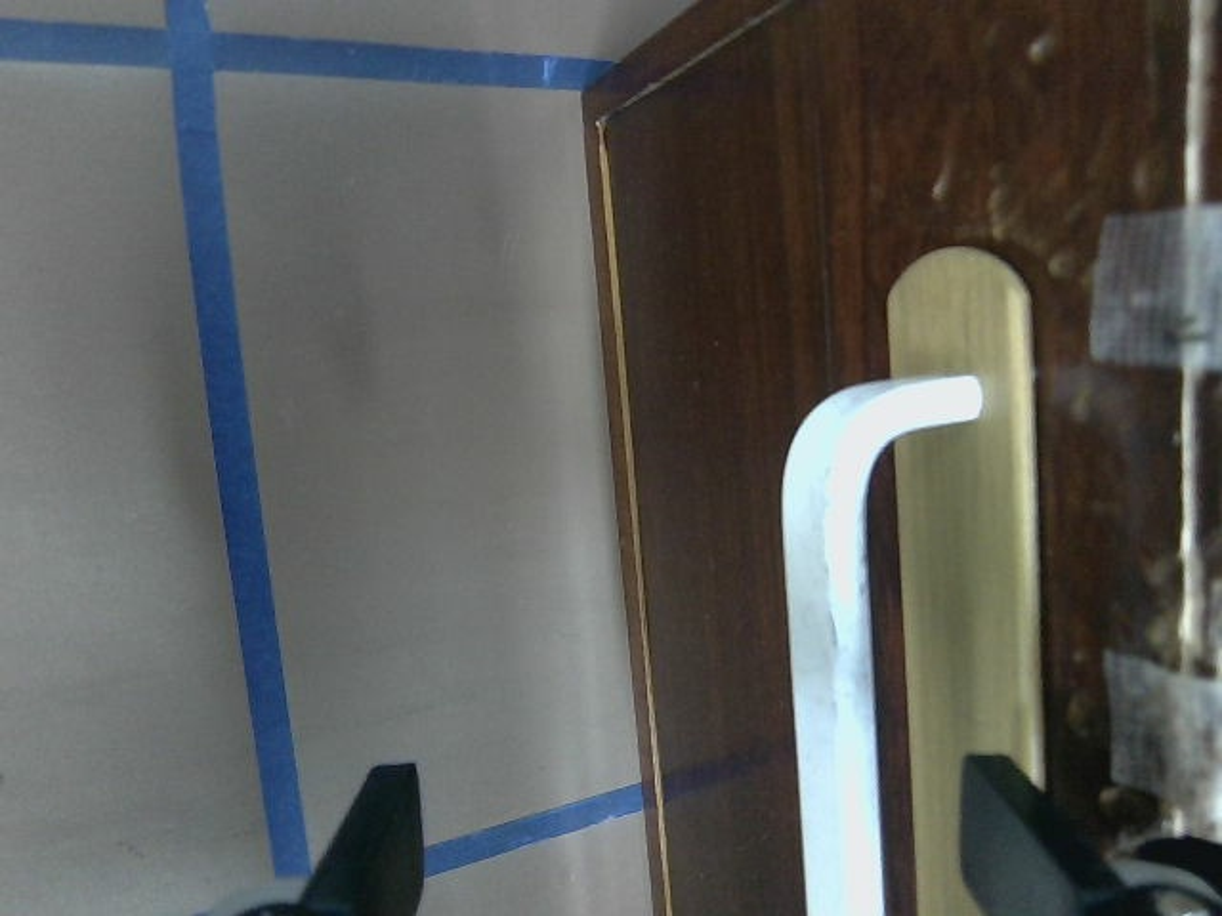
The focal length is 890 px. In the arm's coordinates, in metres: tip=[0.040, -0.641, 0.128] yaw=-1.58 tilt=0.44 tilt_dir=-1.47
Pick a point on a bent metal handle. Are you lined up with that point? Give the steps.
Bent metal handle: pixel (837, 447)
Spot straight below the gripper: (482, 624)
Error right in the picture ≈ 0.012 m
Error up in the picture ≈ 0.061 m
Picture right, in the arm's axes = (cos(yaw), sin(yaw)) = (cos(-1.58), sin(-1.58)) = (-0.009, -1.000)
Picture up, in the arm's axes = (-sin(yaw), cos(yaw)) = (1.000, -0.009)
Move = error right × picture right + error up × picture up = 0.012 × (-0.009, -1.000) + 0.061 × (1.000, -0.009) = (0.061, -0.013) m
Goal = tip + move = (0.040, -0.641) + (0.061, -0.013) = (0.101, -0.654) m
Length of the move = √(0.061² + (-0.013)²) = 0.062 m
Lined up (within 0.02 m)? 0.062 ≥ 0.02, so no
